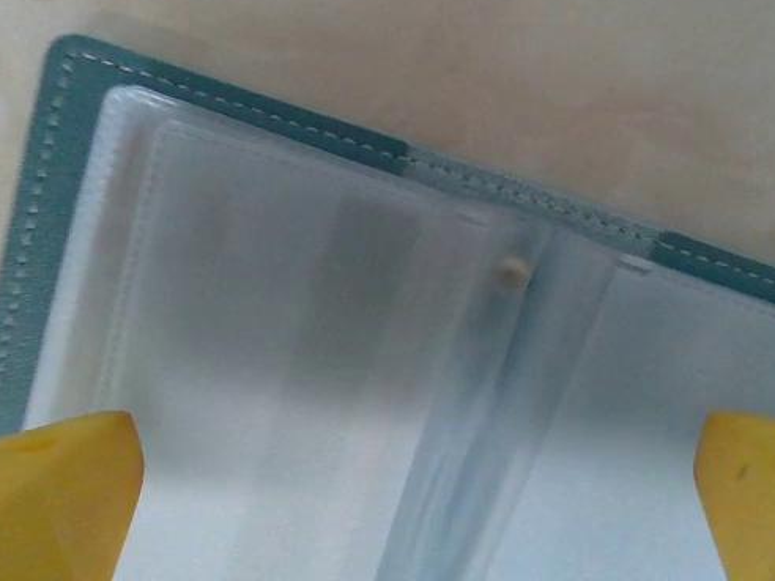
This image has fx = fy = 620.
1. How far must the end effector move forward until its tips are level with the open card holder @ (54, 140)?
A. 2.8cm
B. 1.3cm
A
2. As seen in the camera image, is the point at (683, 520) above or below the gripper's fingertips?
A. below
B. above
A
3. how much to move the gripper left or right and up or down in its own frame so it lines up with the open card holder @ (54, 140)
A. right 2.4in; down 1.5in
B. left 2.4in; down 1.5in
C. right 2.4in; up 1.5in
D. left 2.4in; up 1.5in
D
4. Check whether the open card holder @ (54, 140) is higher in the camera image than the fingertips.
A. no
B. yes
B
